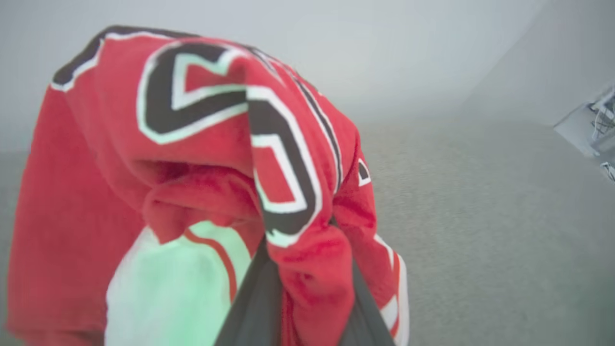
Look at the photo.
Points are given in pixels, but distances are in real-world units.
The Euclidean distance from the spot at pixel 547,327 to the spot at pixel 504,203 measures 15.5 centimetres.
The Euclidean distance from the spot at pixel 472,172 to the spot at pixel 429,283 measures 21.4 centimetres.
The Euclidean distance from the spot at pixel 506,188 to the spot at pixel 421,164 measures 13.7 centimetres.
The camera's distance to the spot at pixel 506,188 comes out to 34.6 centimetres.
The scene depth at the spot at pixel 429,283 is 22.6 centimetres.
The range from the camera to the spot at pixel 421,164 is 34.4 centimetres.
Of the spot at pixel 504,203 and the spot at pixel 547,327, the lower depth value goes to the spot at pixel 547,327.
